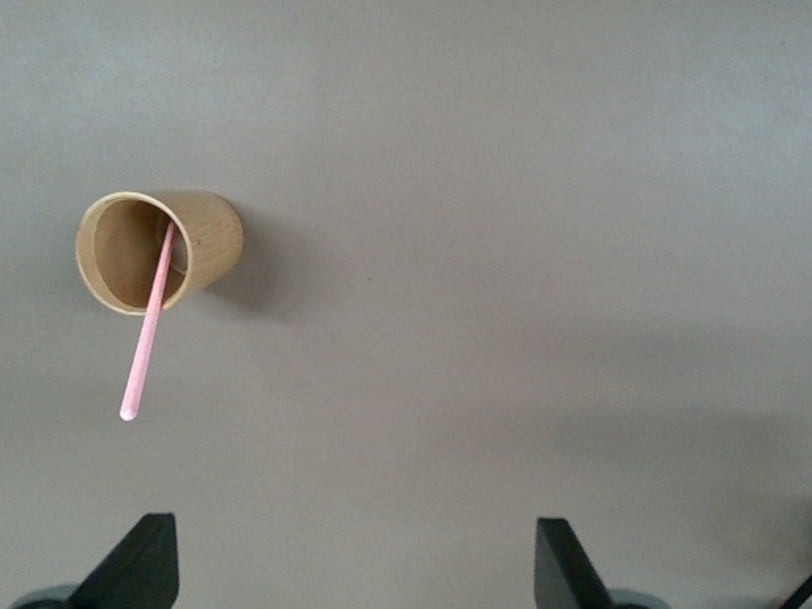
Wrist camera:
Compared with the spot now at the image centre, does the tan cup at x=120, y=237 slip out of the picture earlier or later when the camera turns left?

later

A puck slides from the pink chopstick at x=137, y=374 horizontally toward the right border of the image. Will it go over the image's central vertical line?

yes

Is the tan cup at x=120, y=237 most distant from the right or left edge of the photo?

right

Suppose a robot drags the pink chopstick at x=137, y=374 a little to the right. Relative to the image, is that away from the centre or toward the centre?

toward the centre

